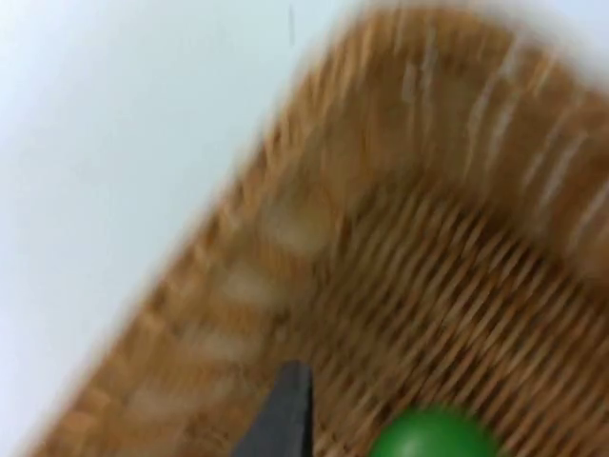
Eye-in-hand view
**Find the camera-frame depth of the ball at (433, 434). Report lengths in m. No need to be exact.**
0.22

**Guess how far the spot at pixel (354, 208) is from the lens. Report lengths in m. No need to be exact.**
0.23

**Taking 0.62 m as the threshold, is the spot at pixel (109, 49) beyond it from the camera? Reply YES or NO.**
NO.

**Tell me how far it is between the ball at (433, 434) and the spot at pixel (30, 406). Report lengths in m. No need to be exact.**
0.16

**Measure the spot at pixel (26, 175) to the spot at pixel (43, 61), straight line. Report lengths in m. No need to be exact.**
0.05

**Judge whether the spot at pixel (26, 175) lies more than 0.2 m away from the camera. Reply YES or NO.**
YES.

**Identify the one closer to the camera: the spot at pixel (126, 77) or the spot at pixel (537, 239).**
spot at pixel (537, 239)

